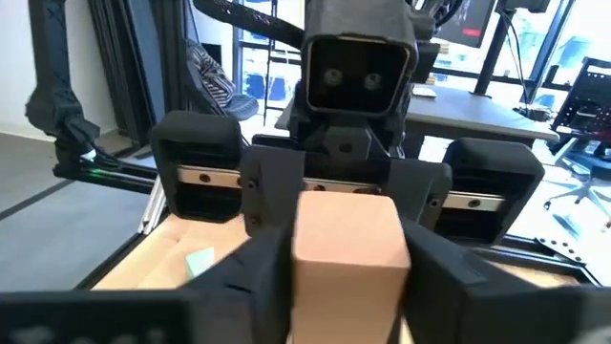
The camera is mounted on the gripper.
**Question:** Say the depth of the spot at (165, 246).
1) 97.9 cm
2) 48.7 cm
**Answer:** 2

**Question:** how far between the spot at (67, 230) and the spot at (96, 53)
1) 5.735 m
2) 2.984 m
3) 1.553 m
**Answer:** 3

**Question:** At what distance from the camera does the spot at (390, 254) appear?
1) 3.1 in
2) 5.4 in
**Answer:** 1

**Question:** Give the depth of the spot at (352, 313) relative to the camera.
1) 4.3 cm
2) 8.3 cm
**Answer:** 2

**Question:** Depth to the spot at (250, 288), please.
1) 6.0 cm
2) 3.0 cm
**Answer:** 1

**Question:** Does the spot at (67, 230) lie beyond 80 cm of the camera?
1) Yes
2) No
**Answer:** 1

